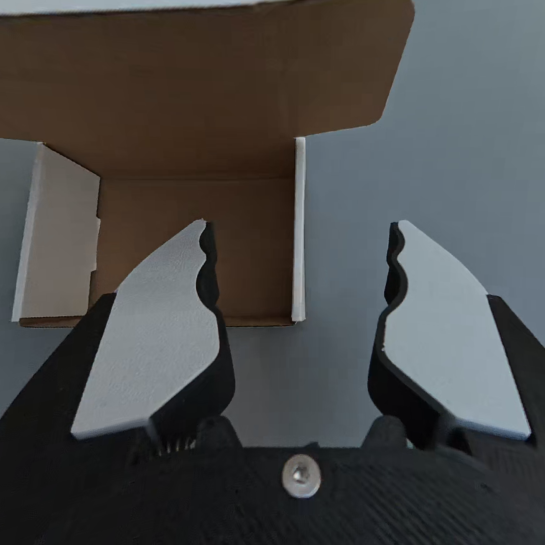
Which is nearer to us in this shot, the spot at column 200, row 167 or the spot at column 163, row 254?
the spot at column 163, row 254
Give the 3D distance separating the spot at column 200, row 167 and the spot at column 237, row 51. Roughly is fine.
around 5 inches
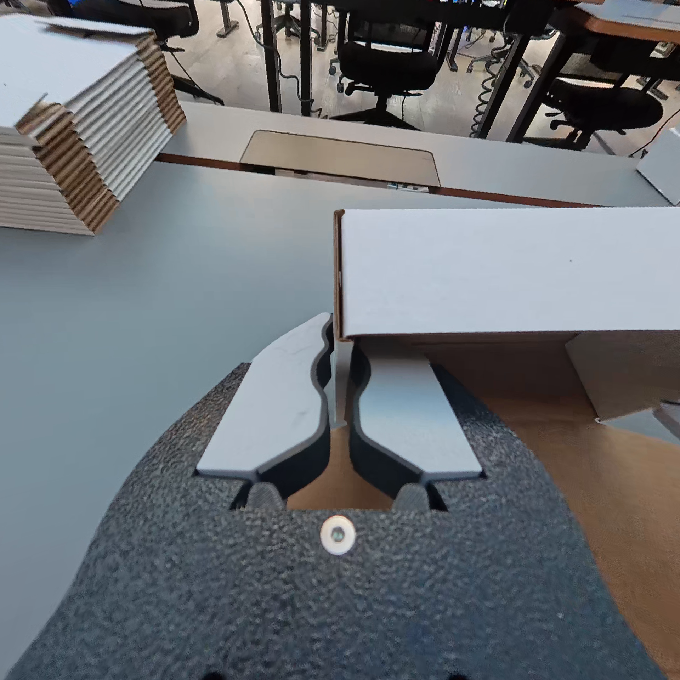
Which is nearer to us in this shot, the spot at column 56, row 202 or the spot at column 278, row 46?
the spot at column 56, row 202
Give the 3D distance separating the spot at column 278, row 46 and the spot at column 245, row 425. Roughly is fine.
around 168 inches
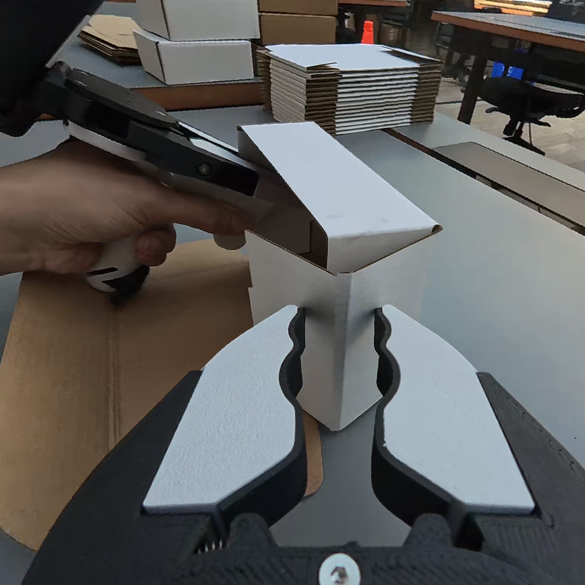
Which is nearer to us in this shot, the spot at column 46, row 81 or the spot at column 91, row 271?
the spot at column 46, row 81
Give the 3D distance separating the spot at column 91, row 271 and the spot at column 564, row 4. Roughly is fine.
around 117 inches
